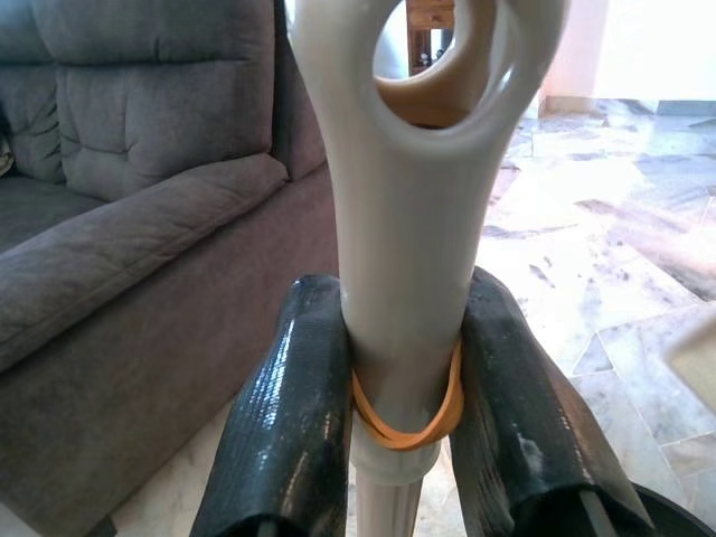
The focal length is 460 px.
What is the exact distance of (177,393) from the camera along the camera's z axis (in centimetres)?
83.2

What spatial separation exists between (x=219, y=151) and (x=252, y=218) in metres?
0.143

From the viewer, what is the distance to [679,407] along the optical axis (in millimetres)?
927

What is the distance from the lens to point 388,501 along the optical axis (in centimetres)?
11.5

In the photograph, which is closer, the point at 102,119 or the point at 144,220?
the point at 144,220

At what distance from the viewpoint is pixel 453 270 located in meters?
0.065

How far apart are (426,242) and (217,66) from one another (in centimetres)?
89.2

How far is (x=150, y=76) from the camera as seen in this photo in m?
0.902

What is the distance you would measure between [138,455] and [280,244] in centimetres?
46.2

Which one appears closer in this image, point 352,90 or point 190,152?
point 352,90

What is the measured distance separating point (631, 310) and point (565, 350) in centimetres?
23.9

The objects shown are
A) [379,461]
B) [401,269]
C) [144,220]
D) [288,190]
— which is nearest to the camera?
[401,269]

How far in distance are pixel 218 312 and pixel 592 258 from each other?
3.558 feet

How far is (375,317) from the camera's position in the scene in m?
0.069

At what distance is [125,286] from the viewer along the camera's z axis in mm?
720

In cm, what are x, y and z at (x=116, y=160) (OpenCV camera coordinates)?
(-54.3, -23.8, 101.6)

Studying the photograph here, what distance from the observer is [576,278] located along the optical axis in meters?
1.301

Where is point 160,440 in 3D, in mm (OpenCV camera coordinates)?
(-368, 316, 836)

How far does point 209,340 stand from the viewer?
0.860 meters

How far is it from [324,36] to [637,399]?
1.100m

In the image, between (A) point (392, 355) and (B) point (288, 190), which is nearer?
(A) point (392, 355)

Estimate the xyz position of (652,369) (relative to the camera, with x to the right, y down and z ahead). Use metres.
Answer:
(0.643, 0.226, 1.009)

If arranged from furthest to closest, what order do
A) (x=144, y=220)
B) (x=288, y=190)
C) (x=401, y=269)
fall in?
1. (x=288, y=190)
2. (x=144, y=220)
3. (x=401, y=269)
